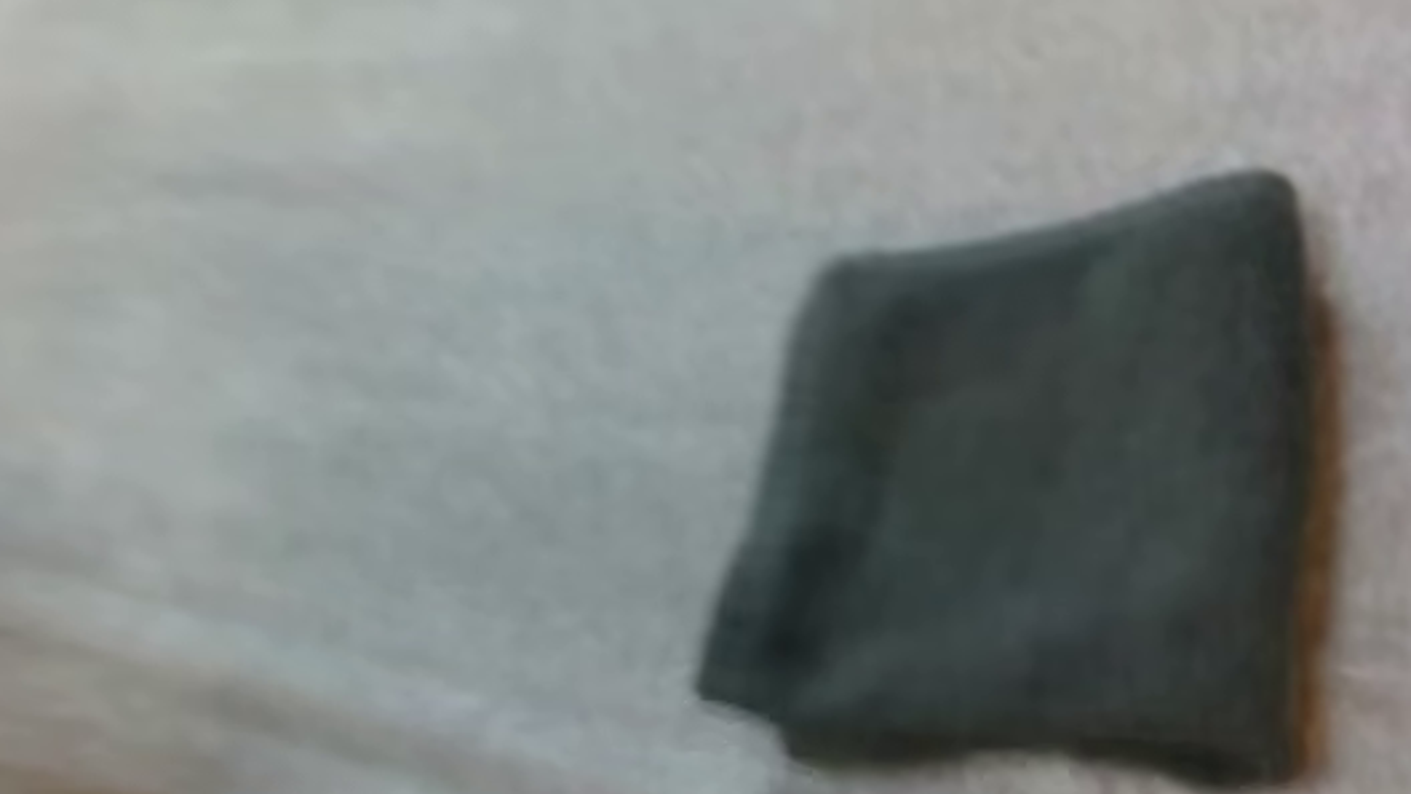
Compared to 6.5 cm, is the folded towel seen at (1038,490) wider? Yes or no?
Yes.
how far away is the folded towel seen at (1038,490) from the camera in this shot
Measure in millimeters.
444
